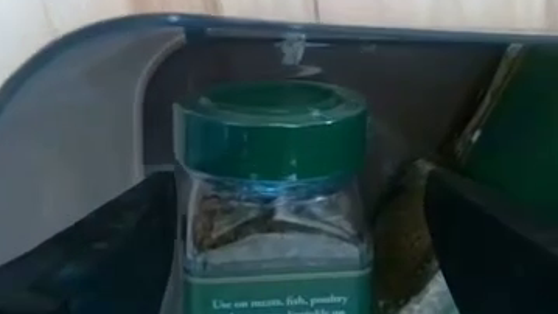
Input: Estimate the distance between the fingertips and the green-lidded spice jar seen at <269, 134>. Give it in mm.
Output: Approx. 23 mm
